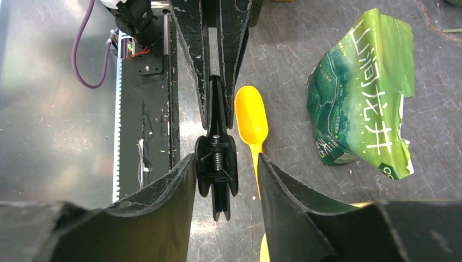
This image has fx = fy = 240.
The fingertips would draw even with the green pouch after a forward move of 19.3 cm.
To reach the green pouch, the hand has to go right.
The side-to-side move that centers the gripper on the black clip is 0.6 cm left.
